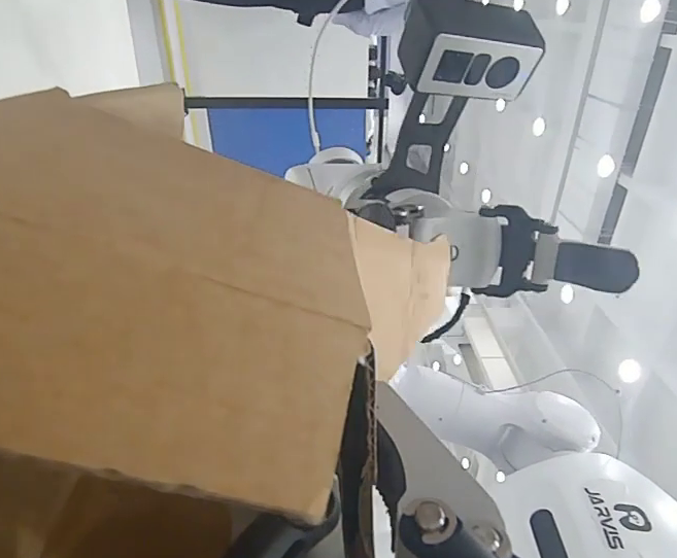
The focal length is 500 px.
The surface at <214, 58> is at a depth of 287.3 centimetres.
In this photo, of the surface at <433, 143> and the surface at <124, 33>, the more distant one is the surface at <124, 33>.
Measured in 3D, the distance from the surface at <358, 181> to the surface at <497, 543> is 30.0 centimetres.
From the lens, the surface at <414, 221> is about 26.9 centimetres away.
